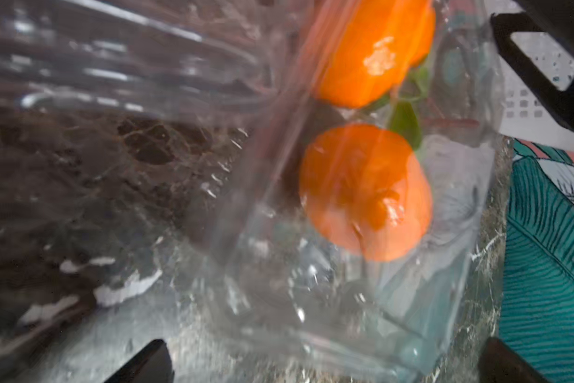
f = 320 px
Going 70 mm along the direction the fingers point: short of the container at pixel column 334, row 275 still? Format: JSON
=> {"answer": true}
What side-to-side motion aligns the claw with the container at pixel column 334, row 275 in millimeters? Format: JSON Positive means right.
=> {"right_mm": 8}
